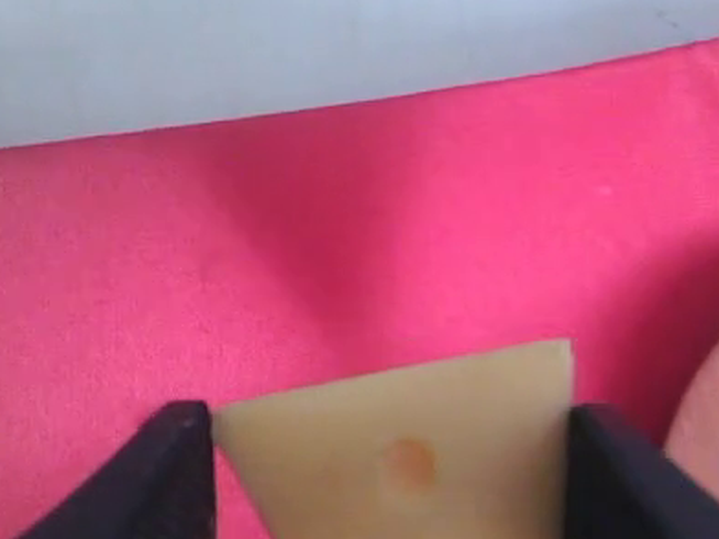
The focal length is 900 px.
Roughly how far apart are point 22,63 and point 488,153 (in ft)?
0.388

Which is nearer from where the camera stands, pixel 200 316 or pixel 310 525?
pixel 310 525

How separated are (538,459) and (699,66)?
0.442 ft

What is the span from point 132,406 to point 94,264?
31 mm

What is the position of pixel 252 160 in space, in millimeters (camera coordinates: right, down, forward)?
(-24, -24, 199)

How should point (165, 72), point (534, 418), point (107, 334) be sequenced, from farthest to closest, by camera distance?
point (165, 72) → point (107, 334) → point (534, 418)

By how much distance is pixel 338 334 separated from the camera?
196mm

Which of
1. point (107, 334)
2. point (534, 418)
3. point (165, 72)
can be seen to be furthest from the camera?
point (165, 72)

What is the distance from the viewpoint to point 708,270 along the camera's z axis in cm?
20.6

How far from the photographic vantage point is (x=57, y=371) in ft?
0.625

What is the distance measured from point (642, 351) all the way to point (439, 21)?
102 mm

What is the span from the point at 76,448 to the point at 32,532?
0.106 m

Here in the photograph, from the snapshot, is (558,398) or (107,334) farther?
(107,334)

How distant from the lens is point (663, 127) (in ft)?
0.682

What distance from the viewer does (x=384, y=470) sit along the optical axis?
0.353 ft

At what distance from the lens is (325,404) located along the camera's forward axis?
107mm

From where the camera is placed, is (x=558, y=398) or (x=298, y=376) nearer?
(x=558, y=398)

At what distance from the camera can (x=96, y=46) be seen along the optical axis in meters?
0.230

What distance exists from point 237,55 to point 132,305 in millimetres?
75

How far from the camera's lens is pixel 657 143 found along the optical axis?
8.19 inches

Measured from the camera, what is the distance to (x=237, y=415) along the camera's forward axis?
0.352 feet

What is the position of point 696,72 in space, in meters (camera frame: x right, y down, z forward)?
(0.079, -0.046, 0.208)

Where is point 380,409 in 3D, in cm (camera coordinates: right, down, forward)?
(0.2, 1.6, 10.7)
